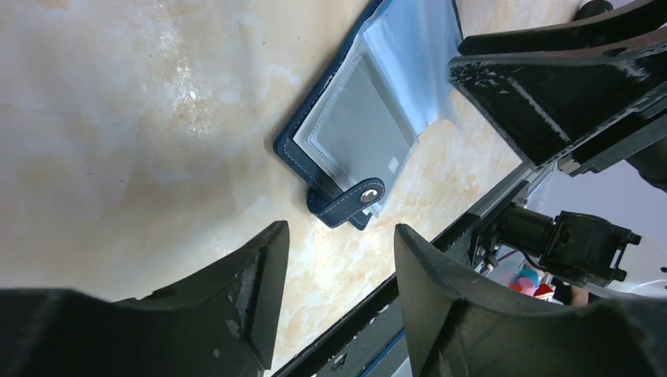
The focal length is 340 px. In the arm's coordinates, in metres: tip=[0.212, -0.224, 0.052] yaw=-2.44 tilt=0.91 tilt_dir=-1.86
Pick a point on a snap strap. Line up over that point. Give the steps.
Snap strap: at (350, 203)
Where the gripper would land: (280, 203)
Gap right in the picture: about 0.029 m
Gap up in the picture: about -0.003 m
Picture right, in the arm's axes = (cos(yaw), sin(yaw)) = (cos(-2.44), sin(-2.44)) = (-0.764, -0.645)
Picture up, in the arm's axes = (-sin(yaw), cos(yaw)) = (0.645, -0.764)
Move = gap right * picture right + gap up * picture up = 0.029 * (-0.764, -0.645) + (-0.003) * (0.645, -0.764) = (-0.024, -0.016) m
New position = tip + move = (0.212, -0.224) + (-0.024, -0.016) = (0.188, -0.240) m
Distance to move = sqrt((-0.024)^2 + (-0.016)^2) = 0.029 m
Lined up before moving (within 0.02 m)? 0.029 >= 0.02, so no
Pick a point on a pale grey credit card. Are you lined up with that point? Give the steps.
Pale grey credit card: at (358, 129)
Where the gripper would land: (280, 203)
Gap right in the picture: about 0.049 m
Gap up in the picture: about 0.032 m
Picture right, in the arm's axes = (cos(yaw), sin(yaw)) = (cos(-2.44), sin(-2.44)) = (-0.764, -0.645)
Picture up, in the arm's axes = (-sin(yaw), cos(yaw)) = (0.645, -0.764)
Move = gap right * picture right + gap up * picture up = 0.049 * (-0.764, -0.645) + 0.032 * (0.645, -0.764) = (-0.017, -0.056) m
New position = tip + move = (0.212, -0.224) + (-0.017, -0.056) = (0.195, -0.280) m
Distance to move = sqrt((-0.017)^2 + (-0.056)^2) = 0.059 m
Lined up (within 0.02 m)? 0.059 >= 0.02, so no
